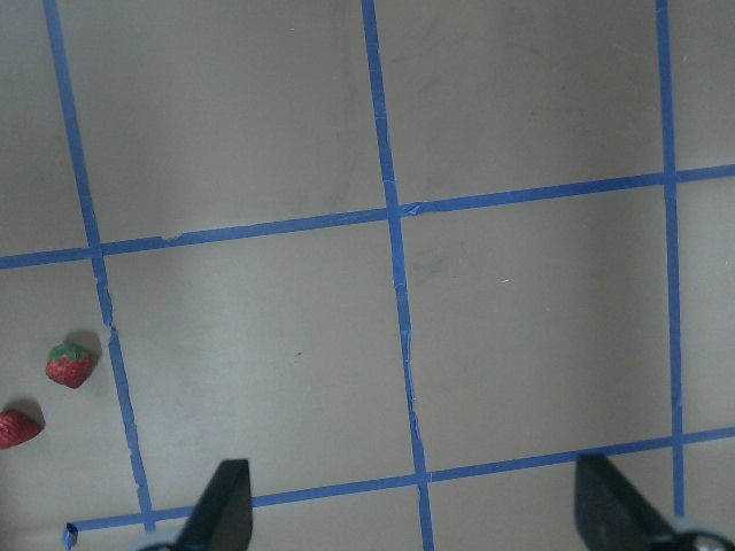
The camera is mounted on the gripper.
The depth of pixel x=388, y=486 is 47.4 centimeters.
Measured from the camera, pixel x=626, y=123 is 43.8 centimeters away.
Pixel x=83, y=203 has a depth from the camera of 42.3 centimeters.
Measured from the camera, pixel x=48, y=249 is 42.7 centimeters away.
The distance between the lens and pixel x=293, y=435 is 46.2 centimeters.
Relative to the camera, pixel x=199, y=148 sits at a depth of 42.2 centimeters.
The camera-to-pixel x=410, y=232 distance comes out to 44.1 centimeters.
